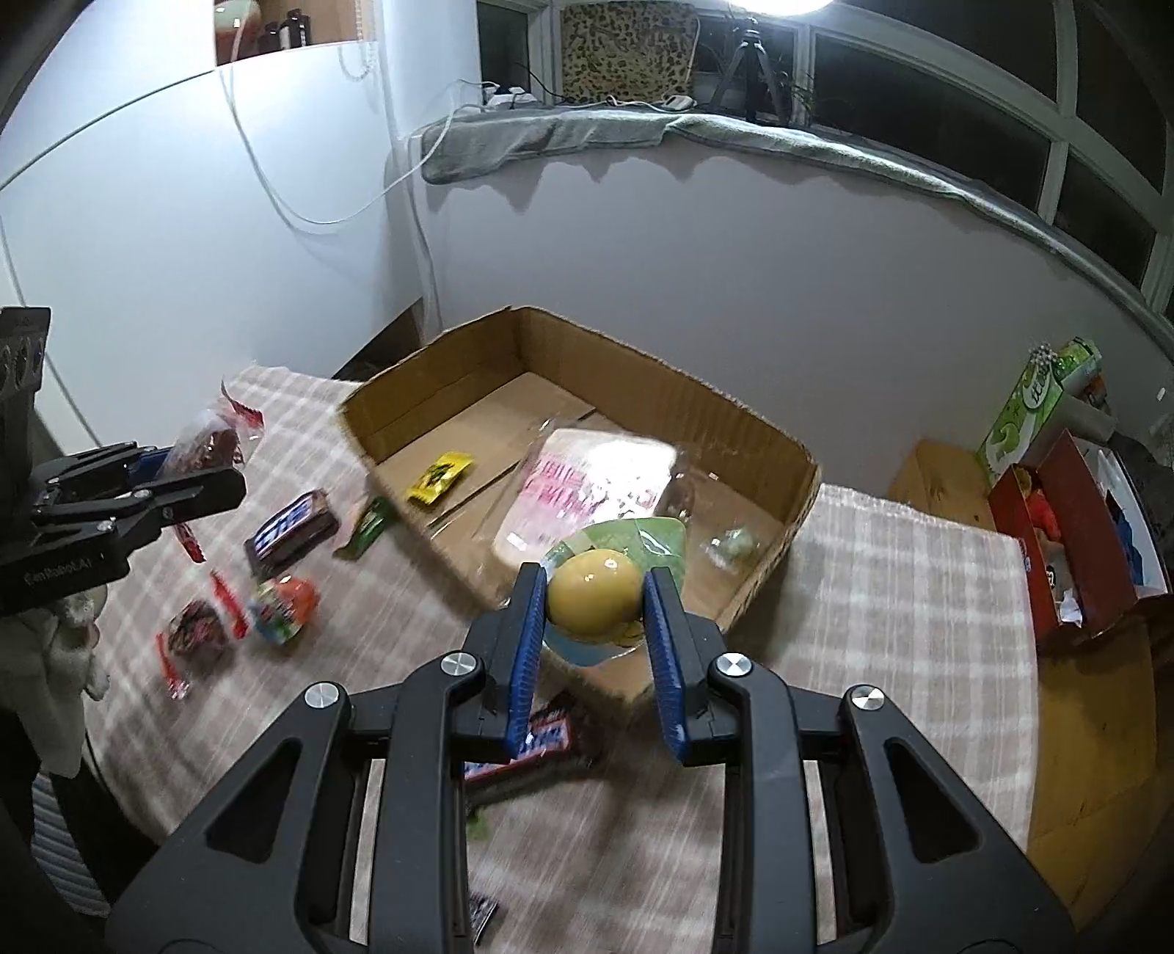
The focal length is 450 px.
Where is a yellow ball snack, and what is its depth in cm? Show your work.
Pixel: (596, 591)
Edge pixels: (592, 642), (596, 549)
Apparent size = sqrt((596 - 592)^2 + (642 - 549)^2) = 93 px
Actual size ≈ 2.4 cm
Distance = focal length * actual size / apparent size = 450 * 2.4 / 93 = 11.6 cm
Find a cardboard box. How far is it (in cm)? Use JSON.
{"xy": [478, 392], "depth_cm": 34.9}
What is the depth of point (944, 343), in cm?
52.6
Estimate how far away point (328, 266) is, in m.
0.550
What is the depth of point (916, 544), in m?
0.245
